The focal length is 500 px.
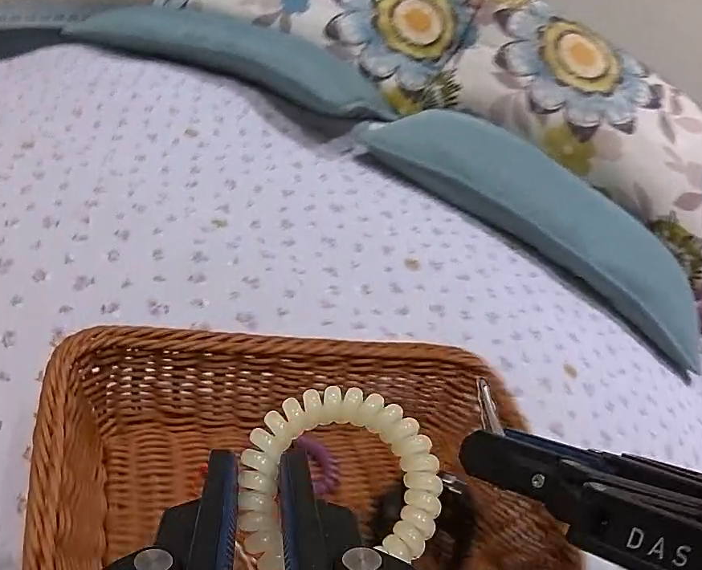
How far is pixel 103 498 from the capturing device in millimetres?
214

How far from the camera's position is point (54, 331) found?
0.30m

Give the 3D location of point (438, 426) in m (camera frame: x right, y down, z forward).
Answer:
(0.066, 0.101, 0.347)

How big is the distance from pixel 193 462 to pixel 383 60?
0.83m

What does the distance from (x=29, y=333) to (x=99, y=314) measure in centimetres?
5.5

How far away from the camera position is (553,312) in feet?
2.00

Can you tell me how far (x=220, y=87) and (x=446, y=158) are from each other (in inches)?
14.82

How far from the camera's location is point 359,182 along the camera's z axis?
2.231 feet

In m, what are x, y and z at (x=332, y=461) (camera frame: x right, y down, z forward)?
(-0.009, 0.102, 0.277)

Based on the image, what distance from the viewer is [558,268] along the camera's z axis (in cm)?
71.3

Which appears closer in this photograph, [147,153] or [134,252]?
[134,252]

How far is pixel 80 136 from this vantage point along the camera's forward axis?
0.54 metres

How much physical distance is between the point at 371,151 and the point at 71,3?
0.74 meters

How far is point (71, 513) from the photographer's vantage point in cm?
17.4

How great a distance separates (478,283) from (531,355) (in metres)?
0.11

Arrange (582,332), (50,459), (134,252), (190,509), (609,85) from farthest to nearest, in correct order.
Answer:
1. (609,85)
2. (582,332)
3. (134,252)
4. (50,459)
5. (190,509)

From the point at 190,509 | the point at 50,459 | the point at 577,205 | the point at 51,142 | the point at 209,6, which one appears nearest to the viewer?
the point at 190,509

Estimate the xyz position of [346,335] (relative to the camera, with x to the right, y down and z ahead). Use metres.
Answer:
(-0.004, 0.042, 0.420)

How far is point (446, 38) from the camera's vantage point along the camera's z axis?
2.936 feet

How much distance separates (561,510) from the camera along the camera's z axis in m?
0.14

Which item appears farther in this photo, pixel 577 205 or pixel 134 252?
pixel 577 205

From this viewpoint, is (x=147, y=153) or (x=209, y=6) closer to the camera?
(x=147, y=153)

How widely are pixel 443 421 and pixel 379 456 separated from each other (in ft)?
0.20
